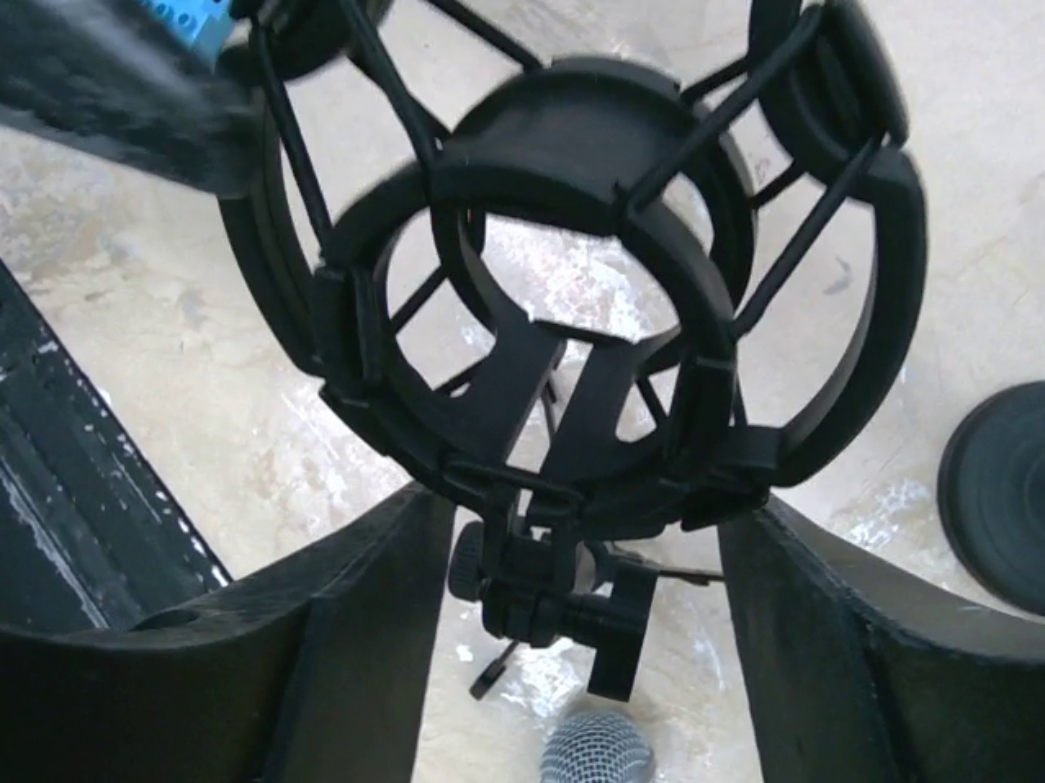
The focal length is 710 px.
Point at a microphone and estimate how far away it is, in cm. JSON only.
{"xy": [597, 752], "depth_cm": 29.7}
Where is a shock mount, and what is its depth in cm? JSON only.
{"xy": [558, 507], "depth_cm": 11.9}
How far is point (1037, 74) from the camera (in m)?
0.360
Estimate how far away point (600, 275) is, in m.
0.368
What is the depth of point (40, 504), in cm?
37.7
